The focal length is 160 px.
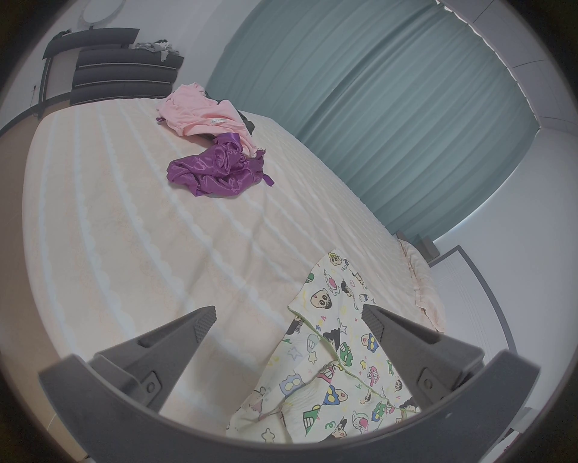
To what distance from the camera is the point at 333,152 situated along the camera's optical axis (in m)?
1.349

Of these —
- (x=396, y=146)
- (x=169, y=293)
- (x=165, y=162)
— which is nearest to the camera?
(x=169, y=293)

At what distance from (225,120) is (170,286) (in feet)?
1.415

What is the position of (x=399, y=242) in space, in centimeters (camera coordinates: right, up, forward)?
(95.3, -9.8, 116.6)

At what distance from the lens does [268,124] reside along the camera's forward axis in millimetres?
968

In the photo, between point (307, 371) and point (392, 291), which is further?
point (392, 291)

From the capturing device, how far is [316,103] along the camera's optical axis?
119.2 centimetres

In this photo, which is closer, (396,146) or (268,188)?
(268,188)

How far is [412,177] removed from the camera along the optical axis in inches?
45.43

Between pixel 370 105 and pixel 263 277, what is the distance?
5.199 ft

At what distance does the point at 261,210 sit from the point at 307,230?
136 millimetres

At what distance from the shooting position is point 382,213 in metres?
1.423

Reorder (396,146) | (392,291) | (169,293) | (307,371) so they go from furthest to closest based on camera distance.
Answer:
1. (396,146)
2. (392,291)
3. (307,371)
4. (169,293)

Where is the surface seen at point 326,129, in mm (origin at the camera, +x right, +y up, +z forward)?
(355, 950, 1273)

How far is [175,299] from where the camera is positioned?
0.515 ft

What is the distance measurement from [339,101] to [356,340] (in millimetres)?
1654

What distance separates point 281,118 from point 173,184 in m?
1.556

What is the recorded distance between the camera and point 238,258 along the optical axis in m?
0.248

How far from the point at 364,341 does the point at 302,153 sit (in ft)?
3.265

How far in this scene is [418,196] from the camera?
1200mm

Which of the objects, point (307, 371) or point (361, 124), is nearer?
point (307, 371)

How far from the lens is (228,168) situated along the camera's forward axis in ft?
1.017

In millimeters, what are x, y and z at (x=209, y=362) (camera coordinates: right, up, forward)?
(-91, -151, 135)
